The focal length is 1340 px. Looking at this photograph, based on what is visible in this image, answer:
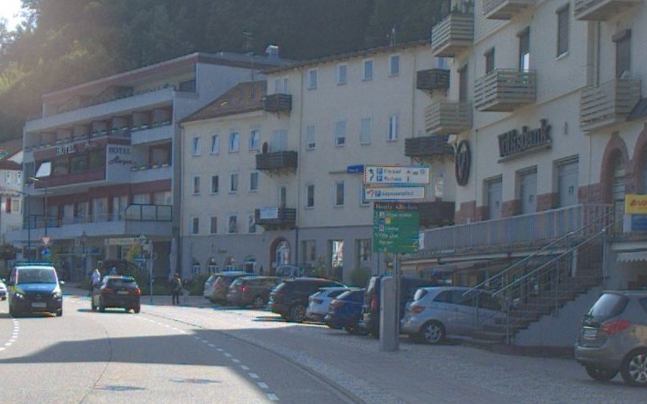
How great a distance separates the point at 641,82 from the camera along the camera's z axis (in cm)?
3927

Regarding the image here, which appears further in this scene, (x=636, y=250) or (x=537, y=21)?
(x=537, y=21)

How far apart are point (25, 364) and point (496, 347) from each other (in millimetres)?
13021

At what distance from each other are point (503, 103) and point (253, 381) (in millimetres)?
28802

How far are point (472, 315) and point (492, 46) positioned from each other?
58.9 feet

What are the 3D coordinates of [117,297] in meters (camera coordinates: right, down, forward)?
(-8.97, 3.92, 57.70)

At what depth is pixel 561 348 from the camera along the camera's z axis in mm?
33236

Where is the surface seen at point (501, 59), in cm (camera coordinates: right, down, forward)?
(666, -509, 5142)

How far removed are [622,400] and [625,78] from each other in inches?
839

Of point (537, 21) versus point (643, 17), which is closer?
point (643, 17)

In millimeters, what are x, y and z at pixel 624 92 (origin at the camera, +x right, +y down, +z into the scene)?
(8589, -2952, 39210)

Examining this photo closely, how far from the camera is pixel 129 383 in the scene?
65.1 ft

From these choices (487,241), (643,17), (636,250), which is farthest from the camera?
(487,241)

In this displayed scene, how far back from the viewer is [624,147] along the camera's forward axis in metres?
39.7

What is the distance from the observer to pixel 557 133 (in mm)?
45402

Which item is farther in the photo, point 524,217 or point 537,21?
point 537,21

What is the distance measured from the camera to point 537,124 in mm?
47407

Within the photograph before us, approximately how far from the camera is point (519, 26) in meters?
49.3

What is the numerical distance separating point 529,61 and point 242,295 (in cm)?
2175

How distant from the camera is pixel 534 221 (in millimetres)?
39991

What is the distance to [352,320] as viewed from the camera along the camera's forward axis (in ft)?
138

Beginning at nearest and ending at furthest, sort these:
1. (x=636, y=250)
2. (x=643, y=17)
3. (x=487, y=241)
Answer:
(x=636, y=250) → (x=643, y=17) → (x=487, y=241)

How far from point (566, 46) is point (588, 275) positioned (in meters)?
12.1
